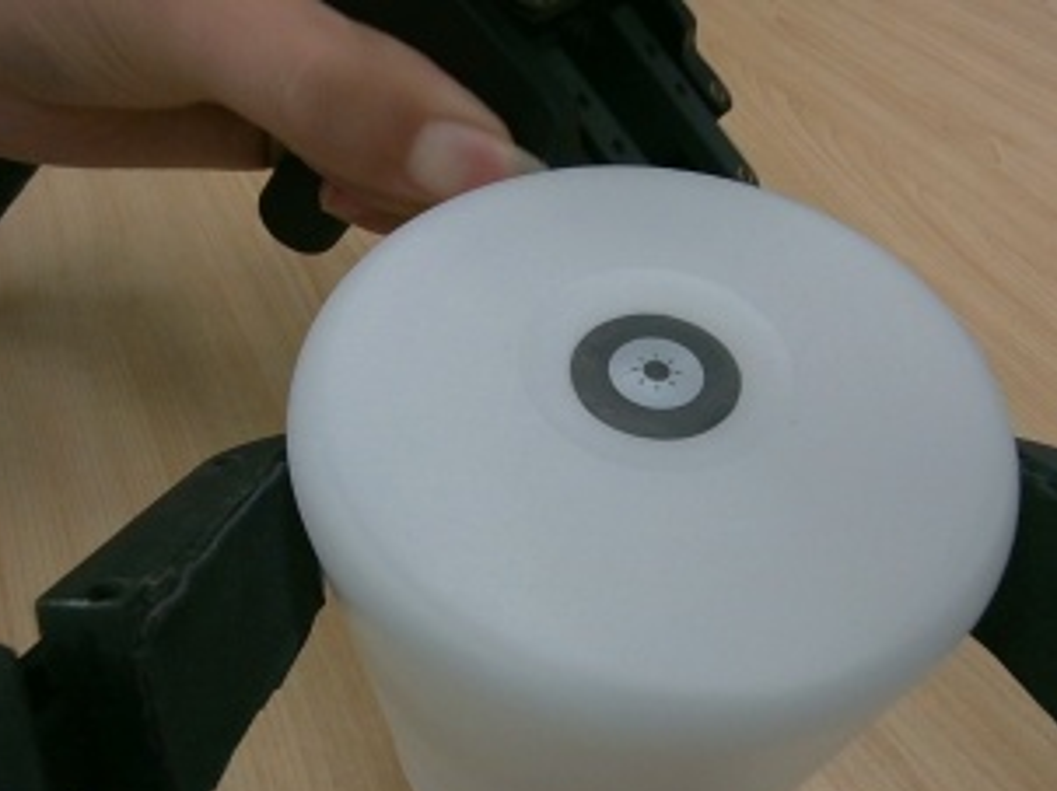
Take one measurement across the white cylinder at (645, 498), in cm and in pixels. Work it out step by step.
True size ≈ 6.9 cm
Edge pixels: (351, 617), (981, 363)
Size in the image = sqrt((981 - 351)^2 + (617 - 363)^2) = 679 px
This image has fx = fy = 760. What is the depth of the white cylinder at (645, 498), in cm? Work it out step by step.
Distance = focal length * true size / size in the image = 760 * 6.9 / 679 = 7.7 cm
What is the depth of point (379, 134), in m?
0.123
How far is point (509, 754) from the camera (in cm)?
6.9
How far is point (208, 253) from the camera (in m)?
0.279
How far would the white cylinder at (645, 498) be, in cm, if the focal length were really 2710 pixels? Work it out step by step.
Distance = focal length * true size / size in the image = 2710 * 6.9 / 679 = 27.5 cm
